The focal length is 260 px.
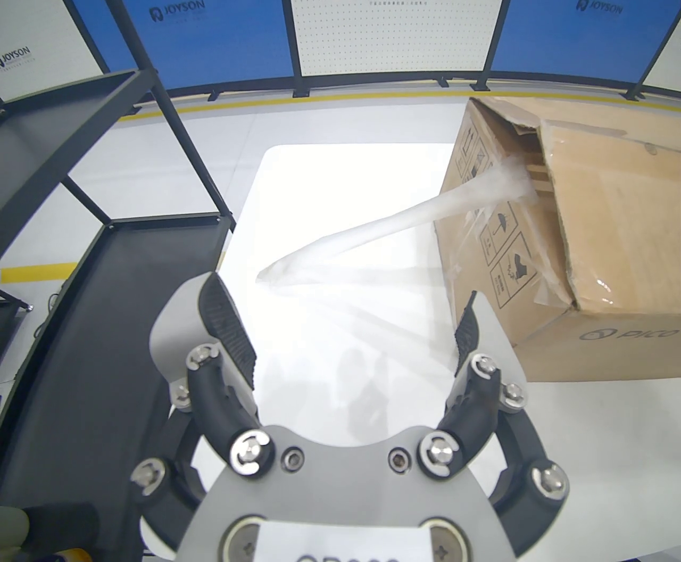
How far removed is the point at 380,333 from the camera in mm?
286

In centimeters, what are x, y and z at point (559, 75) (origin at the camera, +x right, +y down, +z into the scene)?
(174.1, -168.7, 188.1)

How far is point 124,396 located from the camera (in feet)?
1.441

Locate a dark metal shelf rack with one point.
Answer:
(79, 159)

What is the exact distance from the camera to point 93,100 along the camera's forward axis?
0.355 meters

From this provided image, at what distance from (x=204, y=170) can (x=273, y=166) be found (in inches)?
9.17

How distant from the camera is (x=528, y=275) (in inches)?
6.16

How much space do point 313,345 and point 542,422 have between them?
23.6cm

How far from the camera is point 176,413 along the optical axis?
0.264ft

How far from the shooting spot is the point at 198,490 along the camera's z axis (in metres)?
0.070

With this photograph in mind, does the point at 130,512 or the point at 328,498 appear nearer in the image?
the point at 328,498

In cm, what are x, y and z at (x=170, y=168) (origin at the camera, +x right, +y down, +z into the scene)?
(-110.2, -70.3, 153.4)

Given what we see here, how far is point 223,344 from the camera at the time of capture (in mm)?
91

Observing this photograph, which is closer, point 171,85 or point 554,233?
point 554,233

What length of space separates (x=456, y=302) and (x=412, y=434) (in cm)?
23.9

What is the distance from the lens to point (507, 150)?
7.57 inches

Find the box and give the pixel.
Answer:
[597,213]

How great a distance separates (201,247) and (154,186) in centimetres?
120.2

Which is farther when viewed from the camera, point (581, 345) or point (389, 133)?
point (389, 133)
